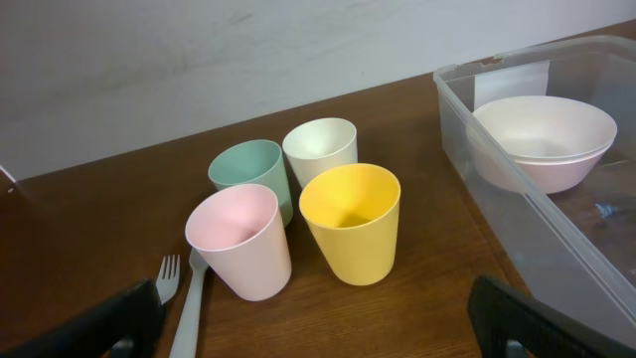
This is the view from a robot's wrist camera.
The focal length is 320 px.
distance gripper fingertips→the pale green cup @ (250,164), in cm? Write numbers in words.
twenty-nine centimetres

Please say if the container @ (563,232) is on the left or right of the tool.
right

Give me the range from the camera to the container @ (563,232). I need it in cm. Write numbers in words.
seventeen centimetres

